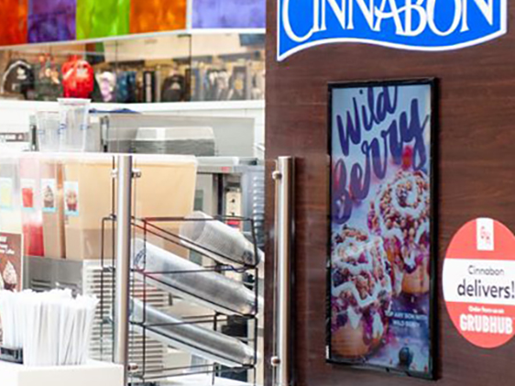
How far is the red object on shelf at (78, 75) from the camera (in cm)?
1084.4
